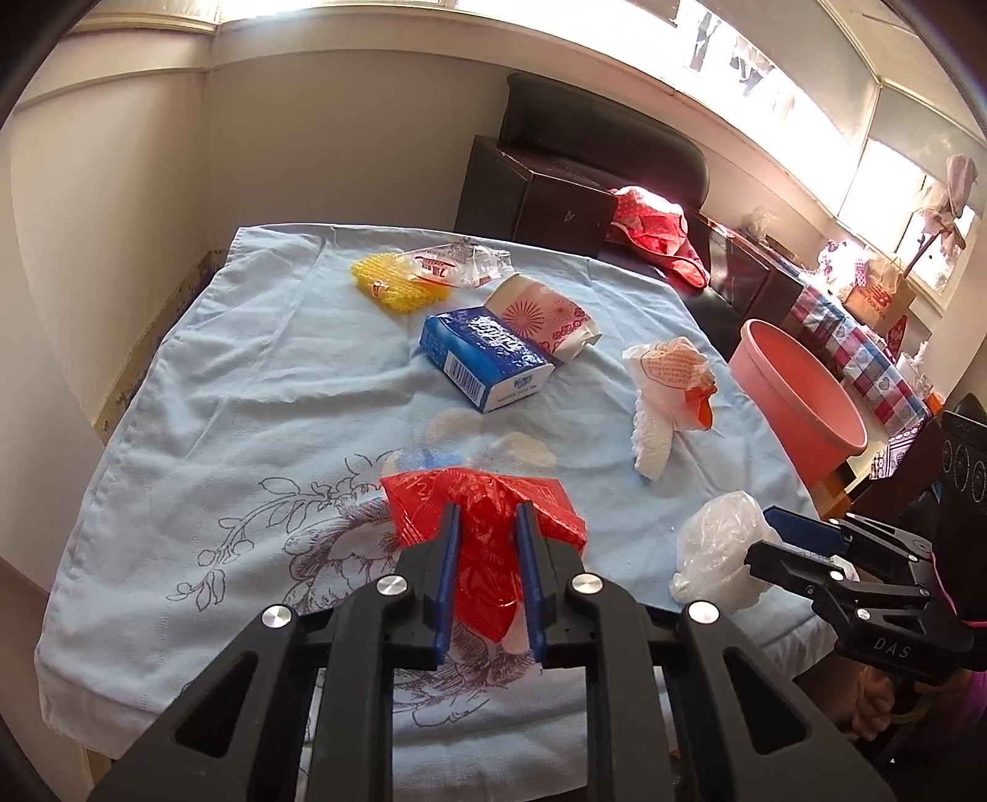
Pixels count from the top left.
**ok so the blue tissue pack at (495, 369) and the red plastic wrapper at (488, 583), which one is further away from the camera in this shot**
The blue tissue pack.

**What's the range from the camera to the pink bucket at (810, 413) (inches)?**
Approximately 10.7 inches.

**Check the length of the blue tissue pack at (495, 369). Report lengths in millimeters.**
Approximately 78 millimeters.

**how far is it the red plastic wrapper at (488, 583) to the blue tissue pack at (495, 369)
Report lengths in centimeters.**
Approximately 13.5 centimeters.

